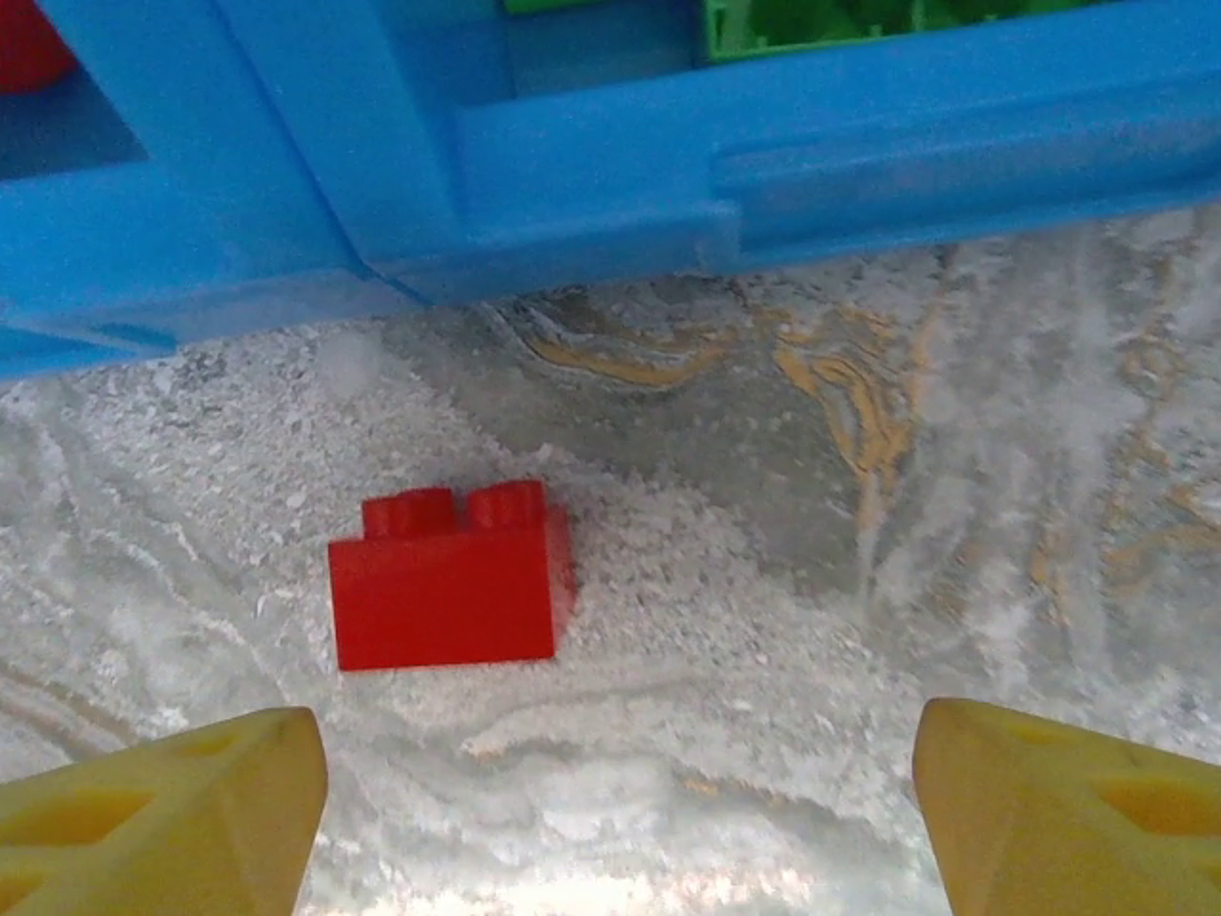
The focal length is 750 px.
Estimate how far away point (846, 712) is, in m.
0.135
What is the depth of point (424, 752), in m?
0.138
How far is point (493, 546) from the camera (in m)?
0.107
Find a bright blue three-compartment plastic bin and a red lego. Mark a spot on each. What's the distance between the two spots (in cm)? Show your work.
Bright blue three-compartment plastic bin: pixel (252, 163), depth ≈ 6.5 cm
Red lego: pixel (443, 586), depth ≈ 10.6 cm
Difference in the image plane ≈ 4.5 cm
Depth difference = 10.6 − 6.5 = 4.1 cm
Straight-line distance = √(difference in the image plane² + depth difference²) = √(4.5² + 4.1²) = 6.1 cm
